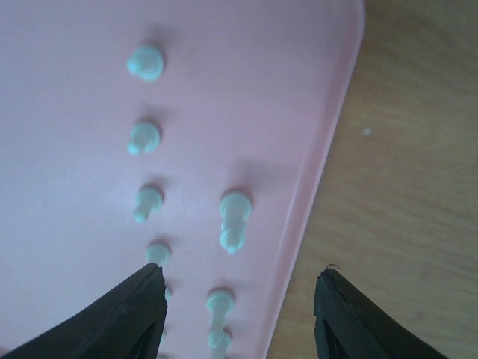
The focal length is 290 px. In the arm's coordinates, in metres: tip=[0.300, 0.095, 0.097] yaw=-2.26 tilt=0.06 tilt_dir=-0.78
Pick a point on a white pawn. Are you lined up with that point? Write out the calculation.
White pawn: pixel (236, 205)
Going straight down, the gripper lands at: (243, 181)
Error right in the picture ≈ -0.004 m
Error up in the picture ≈ -0.015 m
Picture right, in the arm's axes = (cos(yaw), sin(yaw)) = (cos(-2.26), sin(-2.26)) = (-0.636, -0.772)
Picture up, in the arm's axes = (-sin(yaw), cos(yaw)) = (0.772, -0.636)
Move = error right × picture right + error up × picture up = -0.004 × (-0.636, -0.772) + (-0.015) × (0.772, -0.636) = (-0.009, 0.013) m
New position = tip + move = (0.300, 0.095) + (-0.009, 0.013) = (0.291, 0.108) m
Length of the move = √((-0.009)² + 0.013²) = 0.016 m
Lined up (within 0.02 m)? 0.016 < 0.02, so yes
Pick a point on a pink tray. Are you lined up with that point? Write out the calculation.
Pink tray: pixel (244, 101)
Going straight down, the gripper lands at: (243, 181)
Error right in the picture ≈ 0.000 m
Error up in the picture ≈ 0.047 m
Picture right, in the arm's axes = (cos(yaw), sin(yaw)) = (cos(-2.26), sin(-2.26)) = (-0.636, -0.772)
Picture up, in the arm's axes = (-sin(yaw), cos(yaw)) = (0.772, -0.636)
Move = error right × picture right + error up × picture up = 0.000 × (-0.636, -0.772) + 0.047 × (0.772, -0.636) = (0.036, -0.030) m
New position = tip + move = (0.300, 0.095) + (0.036, -0.030) = (0.336, 0.065) m
Length of the move = √(0.036² + (-0.030)²) = 0.047 m
Lined up (within 0.02 m)? 0.047 ≥ 0.02, so no
